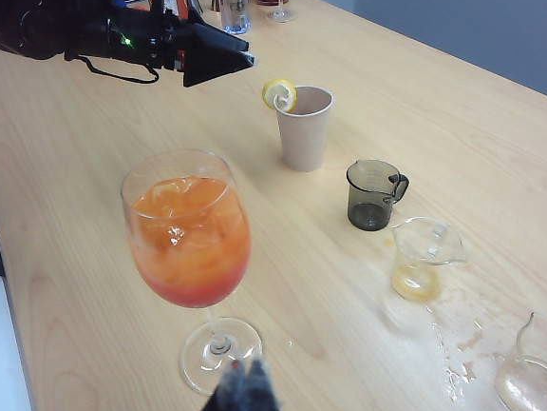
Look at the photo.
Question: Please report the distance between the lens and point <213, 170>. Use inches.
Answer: 10.8 in

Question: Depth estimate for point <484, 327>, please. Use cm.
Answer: 39.2 cm

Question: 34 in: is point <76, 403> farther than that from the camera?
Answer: no

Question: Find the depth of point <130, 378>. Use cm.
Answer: 37.9 cm

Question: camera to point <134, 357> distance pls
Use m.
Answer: 0.393 m

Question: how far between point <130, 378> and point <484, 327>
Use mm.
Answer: 318 mm

